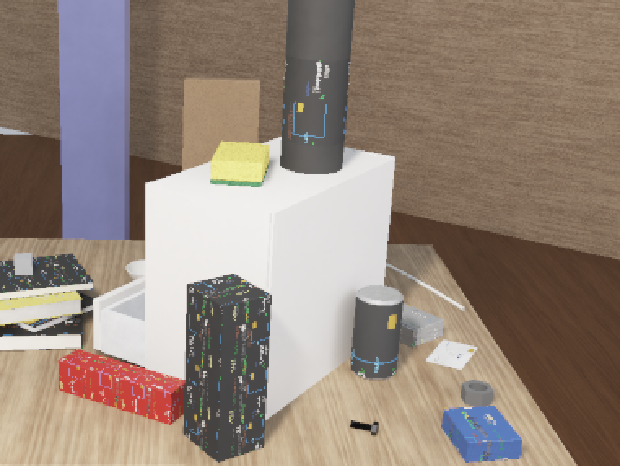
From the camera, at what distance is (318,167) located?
1414 millimetres

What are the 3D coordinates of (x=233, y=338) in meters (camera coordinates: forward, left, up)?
(1.195, 0.088, -0.122)

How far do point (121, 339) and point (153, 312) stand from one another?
100 mm

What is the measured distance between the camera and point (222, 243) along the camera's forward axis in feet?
4.240

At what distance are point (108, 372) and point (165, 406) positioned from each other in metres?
0.094

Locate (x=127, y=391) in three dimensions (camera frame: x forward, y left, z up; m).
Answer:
(1.328, 0.236, -0.206)

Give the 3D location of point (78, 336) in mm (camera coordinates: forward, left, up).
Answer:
(1498, 338, -152)

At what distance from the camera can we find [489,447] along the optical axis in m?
1.282

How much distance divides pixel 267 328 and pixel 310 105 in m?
0.330

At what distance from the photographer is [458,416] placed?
52.45 inches

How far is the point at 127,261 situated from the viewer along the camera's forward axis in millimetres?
1848

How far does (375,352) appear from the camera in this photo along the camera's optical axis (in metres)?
1.453

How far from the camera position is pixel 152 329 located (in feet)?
4.565

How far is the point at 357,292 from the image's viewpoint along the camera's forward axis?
1.464 m

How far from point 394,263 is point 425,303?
189mm

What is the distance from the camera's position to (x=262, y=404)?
1256 mm
